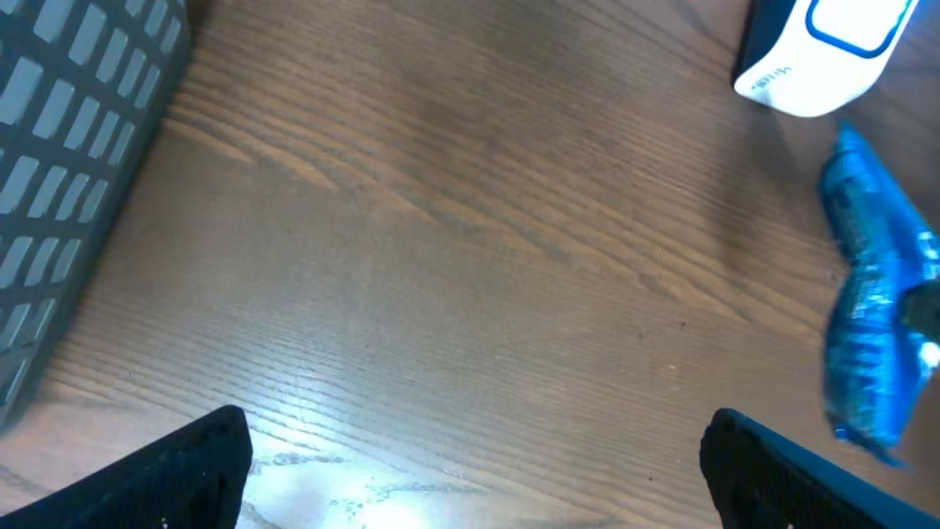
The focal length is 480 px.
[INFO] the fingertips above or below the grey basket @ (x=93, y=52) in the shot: below
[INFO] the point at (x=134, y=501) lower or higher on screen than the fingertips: lower
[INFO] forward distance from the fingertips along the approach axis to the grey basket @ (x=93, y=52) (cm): 16.7
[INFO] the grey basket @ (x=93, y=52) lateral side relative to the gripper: left
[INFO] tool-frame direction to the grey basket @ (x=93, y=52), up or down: up
